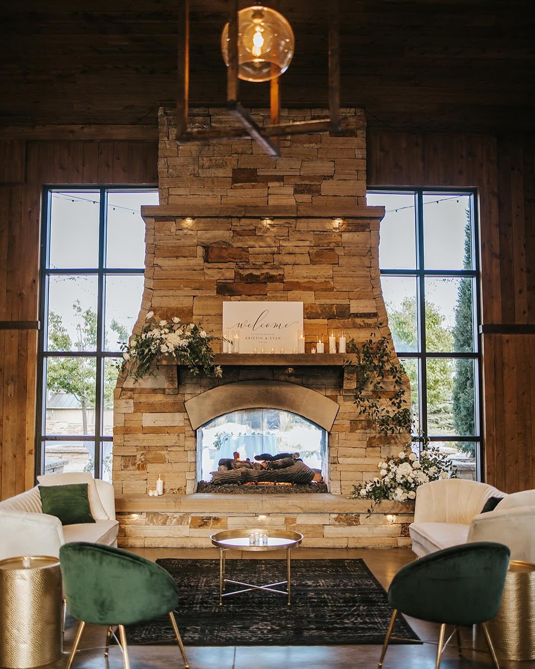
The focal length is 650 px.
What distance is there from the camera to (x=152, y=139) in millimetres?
7398

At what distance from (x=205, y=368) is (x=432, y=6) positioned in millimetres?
3739

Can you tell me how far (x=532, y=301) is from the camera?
732 centimetres

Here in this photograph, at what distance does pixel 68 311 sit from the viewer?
7.52 m

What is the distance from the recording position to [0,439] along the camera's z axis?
7.15 metres

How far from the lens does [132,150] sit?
7465mm

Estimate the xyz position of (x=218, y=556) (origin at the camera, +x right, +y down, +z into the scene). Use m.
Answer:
(-0.43, 1.94, 5.70)

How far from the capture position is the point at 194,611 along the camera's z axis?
13.9 ft

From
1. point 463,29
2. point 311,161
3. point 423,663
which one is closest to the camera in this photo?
point 423,663

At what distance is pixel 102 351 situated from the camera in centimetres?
748

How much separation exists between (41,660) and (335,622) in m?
1.73

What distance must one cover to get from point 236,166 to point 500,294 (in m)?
3.27

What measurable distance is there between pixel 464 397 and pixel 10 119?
5986 mm

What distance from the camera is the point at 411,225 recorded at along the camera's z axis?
7.65 m

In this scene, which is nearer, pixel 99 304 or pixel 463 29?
pixel 463 29

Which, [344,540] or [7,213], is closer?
[344,540]

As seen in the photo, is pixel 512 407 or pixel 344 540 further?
pixel 512 407

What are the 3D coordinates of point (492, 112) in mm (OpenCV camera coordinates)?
(2443, -2411, 7074)

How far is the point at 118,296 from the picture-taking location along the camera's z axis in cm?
756

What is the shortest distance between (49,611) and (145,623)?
720 millimetres

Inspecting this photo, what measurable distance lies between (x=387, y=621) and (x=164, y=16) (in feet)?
16.6

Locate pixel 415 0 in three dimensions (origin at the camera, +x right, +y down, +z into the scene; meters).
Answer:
(1.23, -2.78, 5.43)

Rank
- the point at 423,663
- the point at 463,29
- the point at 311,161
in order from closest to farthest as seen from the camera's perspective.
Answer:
the point at 423,663, the point at 463,29, the point at 311,161
